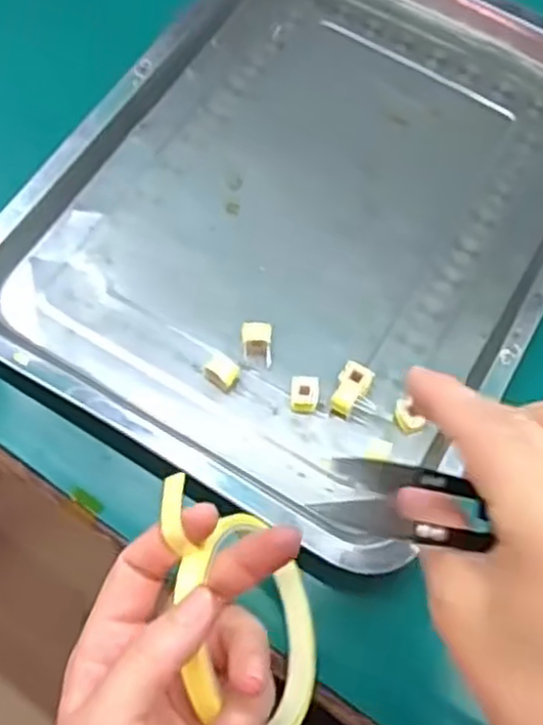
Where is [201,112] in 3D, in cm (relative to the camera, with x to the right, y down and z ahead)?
(-4.5, -16.2, 49.4)

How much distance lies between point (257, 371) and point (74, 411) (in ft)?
0.331

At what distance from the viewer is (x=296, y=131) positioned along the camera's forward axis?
493mm

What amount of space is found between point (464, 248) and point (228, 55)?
205mm

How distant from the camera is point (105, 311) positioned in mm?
437

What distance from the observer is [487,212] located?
1.548ft

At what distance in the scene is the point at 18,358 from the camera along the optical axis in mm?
404

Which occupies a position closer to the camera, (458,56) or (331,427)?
(331,427)

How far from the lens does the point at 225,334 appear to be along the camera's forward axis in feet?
1.430

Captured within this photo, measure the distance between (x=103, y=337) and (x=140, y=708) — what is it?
22.3cm

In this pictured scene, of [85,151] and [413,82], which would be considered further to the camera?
[413,82]

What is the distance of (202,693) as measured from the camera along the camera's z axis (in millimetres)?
284

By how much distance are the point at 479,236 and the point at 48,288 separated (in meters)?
0.258

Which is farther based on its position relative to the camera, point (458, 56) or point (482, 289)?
point (458, 56)

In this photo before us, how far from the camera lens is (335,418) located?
415 millimetres

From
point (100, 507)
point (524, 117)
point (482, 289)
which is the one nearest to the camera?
point (100, 507)

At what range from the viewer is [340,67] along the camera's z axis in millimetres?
512

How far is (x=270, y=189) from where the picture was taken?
0.477 metres

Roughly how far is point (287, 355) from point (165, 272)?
0.089 metres

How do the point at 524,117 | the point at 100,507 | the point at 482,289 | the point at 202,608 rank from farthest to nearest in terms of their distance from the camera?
the point at 524,117 → the point at 482,289 → the point at 100,507 → the point at 202,608

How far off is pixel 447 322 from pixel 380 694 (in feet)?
0.667

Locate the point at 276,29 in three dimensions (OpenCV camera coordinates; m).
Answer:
(0.003, -0.228, 0.520)

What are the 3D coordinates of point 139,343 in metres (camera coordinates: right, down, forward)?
(-0.074, -0.011, 0.431)
